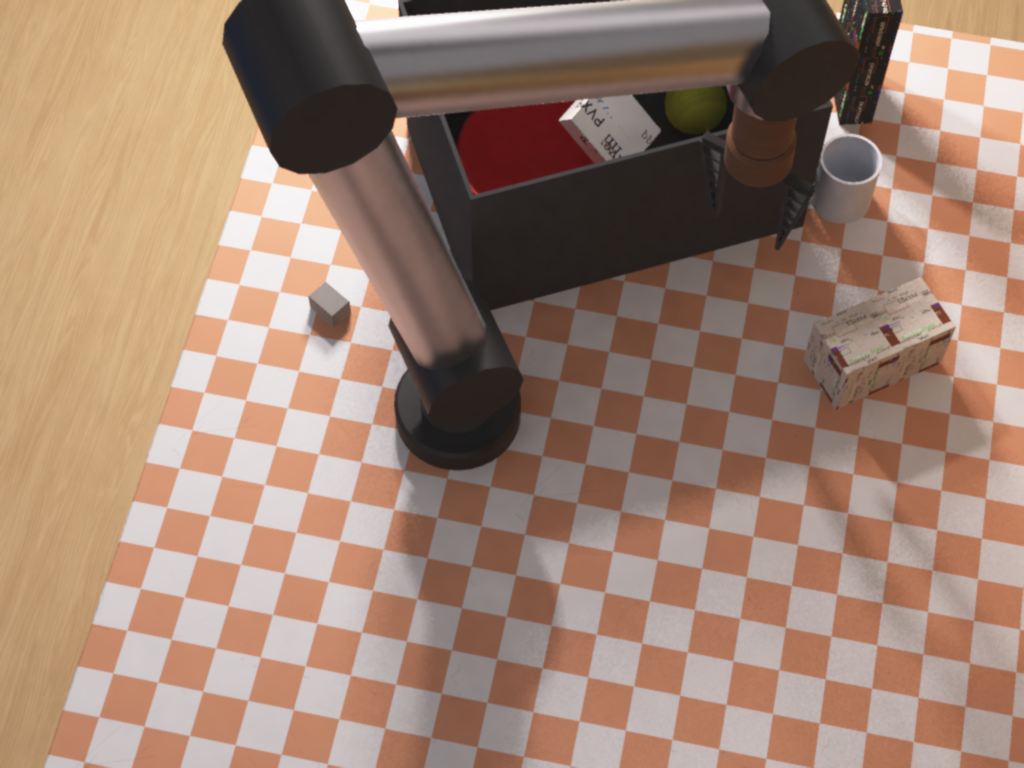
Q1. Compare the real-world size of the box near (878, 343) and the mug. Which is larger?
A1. box

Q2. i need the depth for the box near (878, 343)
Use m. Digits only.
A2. 1.94

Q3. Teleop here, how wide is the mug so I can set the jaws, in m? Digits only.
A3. 0.06

